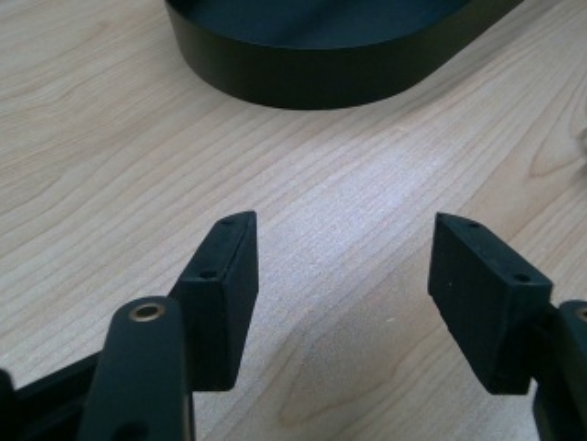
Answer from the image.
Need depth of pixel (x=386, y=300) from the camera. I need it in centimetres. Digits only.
12.8
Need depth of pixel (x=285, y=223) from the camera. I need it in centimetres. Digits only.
14.6
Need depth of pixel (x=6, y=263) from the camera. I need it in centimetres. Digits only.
14.3
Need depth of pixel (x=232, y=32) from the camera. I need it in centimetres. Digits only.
21.0
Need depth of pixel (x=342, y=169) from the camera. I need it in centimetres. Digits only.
15.9
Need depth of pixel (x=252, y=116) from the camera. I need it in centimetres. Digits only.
17.8
